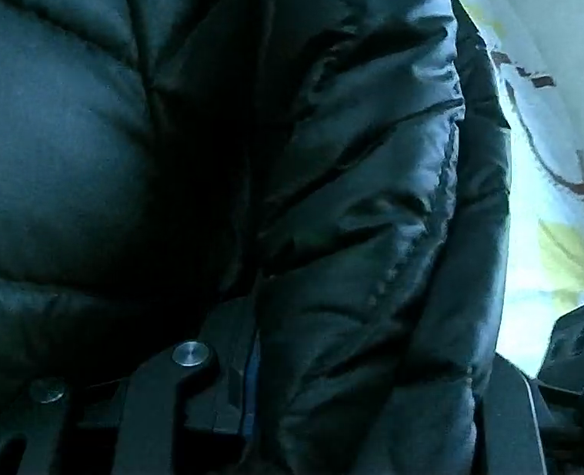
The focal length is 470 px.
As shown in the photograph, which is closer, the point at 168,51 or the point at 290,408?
the point at 290,408

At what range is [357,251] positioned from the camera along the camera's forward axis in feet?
0.266

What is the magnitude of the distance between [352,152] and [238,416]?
0.051 m

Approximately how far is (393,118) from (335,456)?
61mm

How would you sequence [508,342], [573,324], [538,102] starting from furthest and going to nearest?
[538,102] → [508,342] → [573,324]

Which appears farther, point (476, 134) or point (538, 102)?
point (538, 102)

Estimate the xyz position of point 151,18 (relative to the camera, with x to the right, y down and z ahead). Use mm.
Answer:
(-36, -52, 104)

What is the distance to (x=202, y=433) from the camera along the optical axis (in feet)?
0.229

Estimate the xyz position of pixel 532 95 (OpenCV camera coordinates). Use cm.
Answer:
(33.9, -19.2, 58.4)

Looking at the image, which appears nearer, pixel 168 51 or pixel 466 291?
pixel 466 291

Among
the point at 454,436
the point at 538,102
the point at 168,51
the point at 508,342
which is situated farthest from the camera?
the point at 538,102

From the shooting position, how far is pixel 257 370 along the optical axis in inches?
3.19

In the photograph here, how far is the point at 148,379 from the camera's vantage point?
3.05 inches

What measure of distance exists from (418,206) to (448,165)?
13 millimetres

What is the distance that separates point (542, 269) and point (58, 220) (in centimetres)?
41.8

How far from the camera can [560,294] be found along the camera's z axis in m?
0.409

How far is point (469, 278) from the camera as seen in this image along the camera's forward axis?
8.2 centimetres

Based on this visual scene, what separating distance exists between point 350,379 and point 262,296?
2.4 centimetres

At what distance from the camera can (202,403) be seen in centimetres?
7.5

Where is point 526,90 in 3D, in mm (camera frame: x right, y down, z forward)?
(326, -196, 576)

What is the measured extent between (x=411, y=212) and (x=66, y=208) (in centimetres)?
6.8

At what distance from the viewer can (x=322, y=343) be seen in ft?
0.254

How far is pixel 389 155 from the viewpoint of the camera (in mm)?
83
